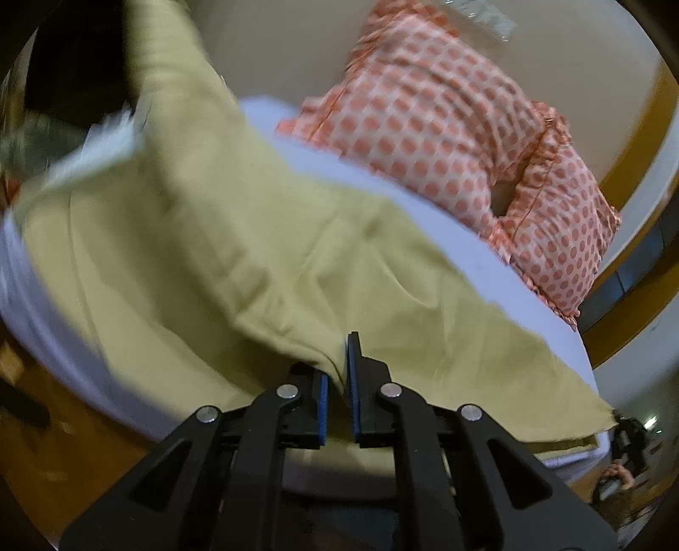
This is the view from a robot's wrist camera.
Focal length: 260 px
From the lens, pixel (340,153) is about 406 mm away.
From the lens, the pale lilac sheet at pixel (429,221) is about 403 mm away.
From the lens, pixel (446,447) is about 60 mm away.
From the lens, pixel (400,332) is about 185 mm away.
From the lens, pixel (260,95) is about 527 mm away.
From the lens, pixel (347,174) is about 370 mm away.
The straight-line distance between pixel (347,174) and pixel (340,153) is 66 mm.
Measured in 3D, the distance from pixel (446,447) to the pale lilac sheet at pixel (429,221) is 389 mm.
